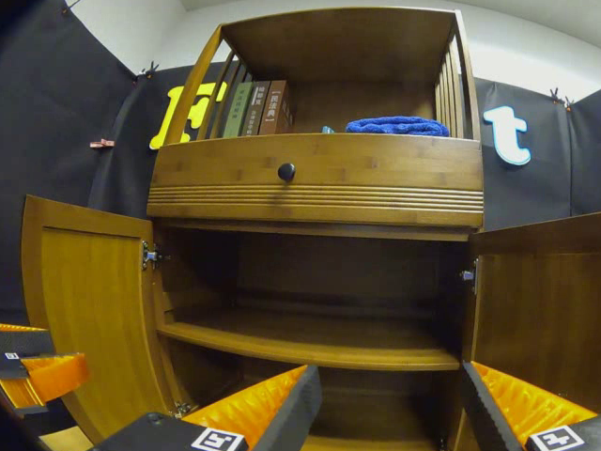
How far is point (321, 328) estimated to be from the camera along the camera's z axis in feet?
1.929

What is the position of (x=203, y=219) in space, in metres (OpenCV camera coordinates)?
(-0.146, -0.010, 0.432)

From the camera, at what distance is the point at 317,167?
40.0 centimetres

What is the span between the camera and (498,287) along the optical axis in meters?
0.287

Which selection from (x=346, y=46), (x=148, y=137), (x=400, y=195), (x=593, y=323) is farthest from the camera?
(x=148, y=137)

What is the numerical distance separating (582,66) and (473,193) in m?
1.986

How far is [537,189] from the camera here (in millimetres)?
828

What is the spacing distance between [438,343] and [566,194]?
0.928 metres

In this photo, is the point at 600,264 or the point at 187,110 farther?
the point at 187,110

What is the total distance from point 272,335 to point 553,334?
1.506ft

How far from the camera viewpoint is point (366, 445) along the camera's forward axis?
0.470 meters

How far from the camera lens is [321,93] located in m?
0.792

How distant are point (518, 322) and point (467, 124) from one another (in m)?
0.362

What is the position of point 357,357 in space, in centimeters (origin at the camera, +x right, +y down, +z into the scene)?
(7.8, 23.6, 42.6)

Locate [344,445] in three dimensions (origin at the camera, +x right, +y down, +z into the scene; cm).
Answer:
(4.7, 53.4, 48.0)

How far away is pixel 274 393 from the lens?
119 mm

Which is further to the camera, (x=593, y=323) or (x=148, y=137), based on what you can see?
(x=148, y=137)

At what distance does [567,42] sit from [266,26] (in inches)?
83.91

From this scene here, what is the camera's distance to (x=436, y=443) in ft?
1.431

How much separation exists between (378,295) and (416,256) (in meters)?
0.149

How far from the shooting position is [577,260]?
152mm

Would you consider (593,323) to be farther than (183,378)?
No

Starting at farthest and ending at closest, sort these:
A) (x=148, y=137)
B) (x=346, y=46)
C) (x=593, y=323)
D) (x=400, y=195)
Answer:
(x=148, y=137) → (x=346, y=46) → (x=400, y=195) → (x=593, y=323)
